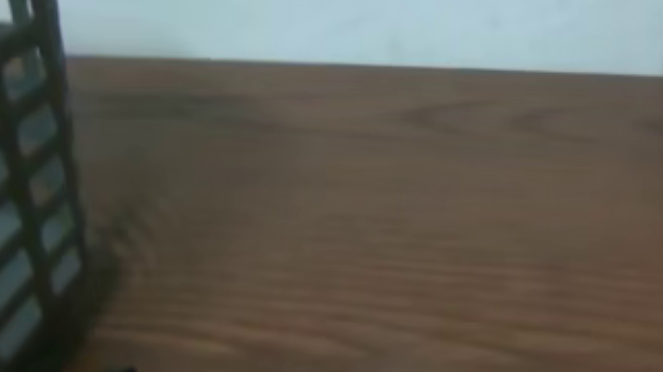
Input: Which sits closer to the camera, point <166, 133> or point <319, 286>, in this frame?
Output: Point <319, 286>.
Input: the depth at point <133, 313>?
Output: 36.7 centimeters.
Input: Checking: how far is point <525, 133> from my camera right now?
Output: 49.8 centimeters.
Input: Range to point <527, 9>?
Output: 56.5 centimeters.
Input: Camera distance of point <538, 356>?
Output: 31.6 centimeters.
